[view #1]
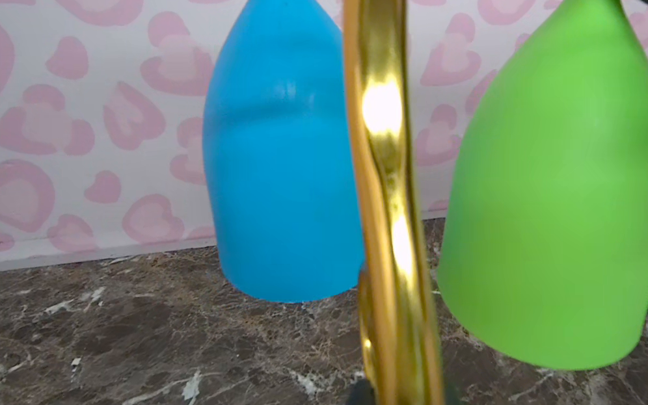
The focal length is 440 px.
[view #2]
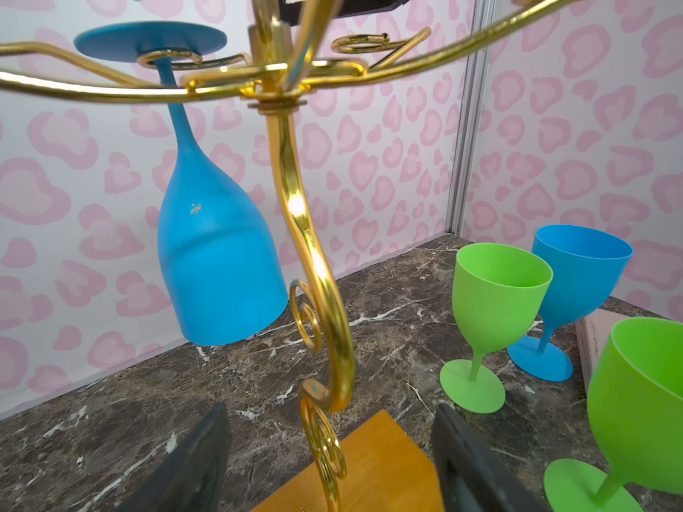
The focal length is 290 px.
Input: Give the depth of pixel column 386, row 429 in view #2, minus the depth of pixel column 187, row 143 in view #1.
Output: -16.6 cm.
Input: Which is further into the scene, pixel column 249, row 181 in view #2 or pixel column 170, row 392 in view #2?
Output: Pixel column 249, row 181 in view #2.
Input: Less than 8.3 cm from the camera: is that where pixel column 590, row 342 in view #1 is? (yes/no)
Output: No.
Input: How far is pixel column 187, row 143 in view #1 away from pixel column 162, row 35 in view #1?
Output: ~10.3 cm.
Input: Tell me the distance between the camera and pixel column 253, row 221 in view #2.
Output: ~17.4 cm.
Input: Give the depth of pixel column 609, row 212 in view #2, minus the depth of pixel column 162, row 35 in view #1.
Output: 13.5 cm.
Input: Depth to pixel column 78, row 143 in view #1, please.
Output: ~46.4 cm.
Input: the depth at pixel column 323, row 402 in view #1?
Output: ~34.7 cm.
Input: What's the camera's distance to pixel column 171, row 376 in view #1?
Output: ~37.6 cm.
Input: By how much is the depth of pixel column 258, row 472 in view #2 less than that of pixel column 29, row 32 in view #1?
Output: 12.0 cm.
